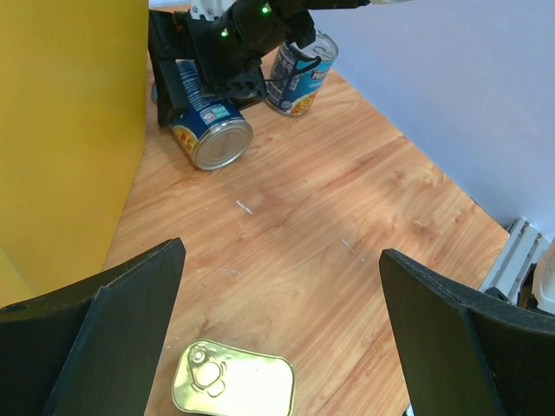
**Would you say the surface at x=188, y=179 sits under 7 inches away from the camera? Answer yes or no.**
no

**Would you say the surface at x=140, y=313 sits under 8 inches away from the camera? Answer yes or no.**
yes

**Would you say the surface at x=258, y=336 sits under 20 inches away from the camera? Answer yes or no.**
yes

